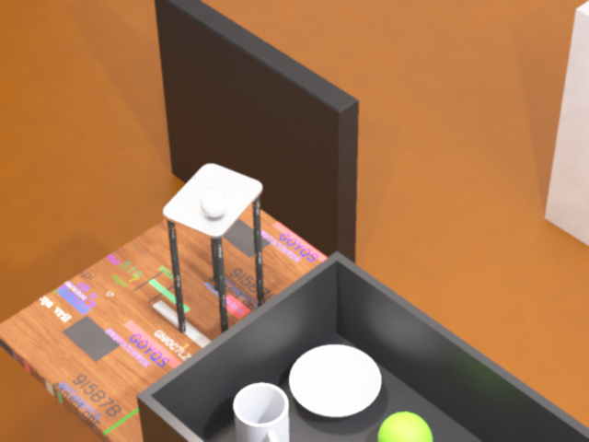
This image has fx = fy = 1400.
Question: Guess how far the bowl near (335, 380) is from the lens. [centimetres]
Answer: 219

Question: Can you see whether the spot at pixel (363, 266) or the spot at pixel (306, 417) is farther from the camera?
Answer: spot at pixel (363, 266)

Question: Can you measure the spot at pixel (340, 324) to the bowl near (335, 380) (centimetres)?
Answer: 10

